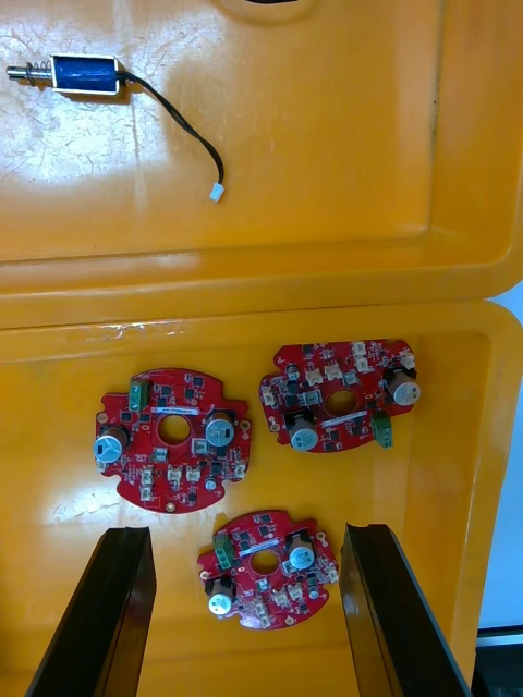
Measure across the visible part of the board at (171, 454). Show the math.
Actual size ~ 9.0 cm
Edge pixels: (167, 512), (177, 369)
Size in the image = sqrt((177 - 167)**2 + (512 - 369)**2) = 143 px
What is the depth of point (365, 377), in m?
0.246
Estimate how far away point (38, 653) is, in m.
0.317
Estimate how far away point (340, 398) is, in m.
0.258
